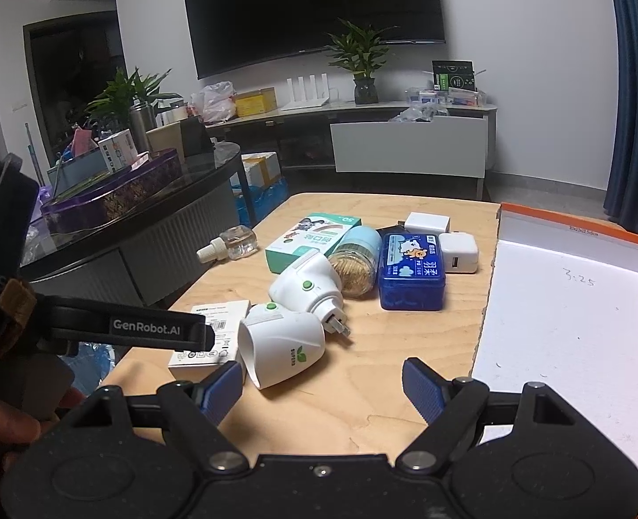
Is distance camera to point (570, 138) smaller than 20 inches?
no

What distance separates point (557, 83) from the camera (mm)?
1071

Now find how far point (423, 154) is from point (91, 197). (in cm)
106.4

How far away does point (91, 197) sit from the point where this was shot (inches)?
16.3

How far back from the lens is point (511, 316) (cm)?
24.7

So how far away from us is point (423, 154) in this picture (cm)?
113.4

